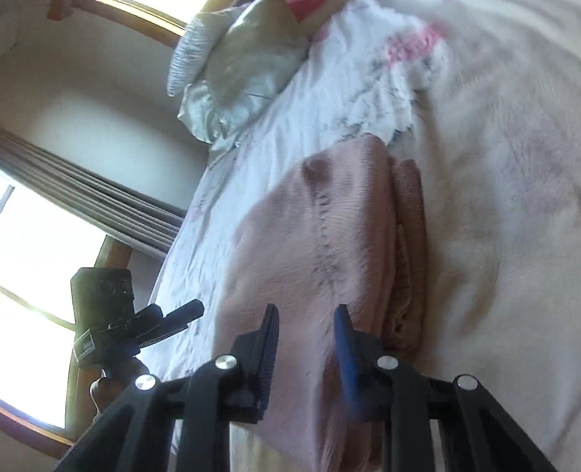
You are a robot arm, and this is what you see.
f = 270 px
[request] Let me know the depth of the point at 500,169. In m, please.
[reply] 0.139 m
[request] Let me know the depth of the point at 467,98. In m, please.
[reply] 0.175 m
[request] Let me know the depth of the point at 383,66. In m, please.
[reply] 0.303 m
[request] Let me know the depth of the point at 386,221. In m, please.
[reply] 0.169 m
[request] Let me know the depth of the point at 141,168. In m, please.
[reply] 1.706 m
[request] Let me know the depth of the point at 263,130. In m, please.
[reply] 0.656 m
